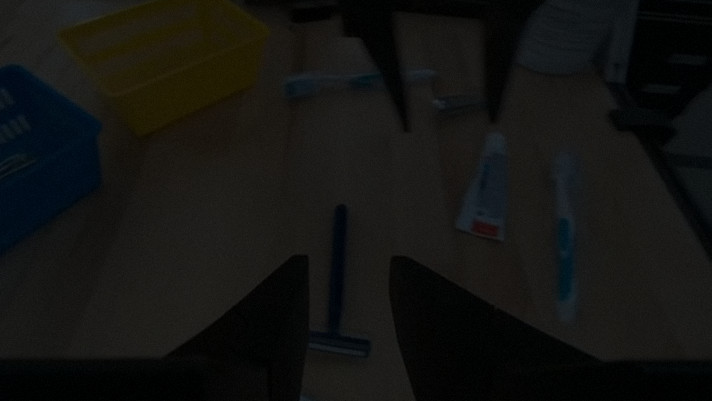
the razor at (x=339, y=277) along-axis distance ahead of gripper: 158 millimeters
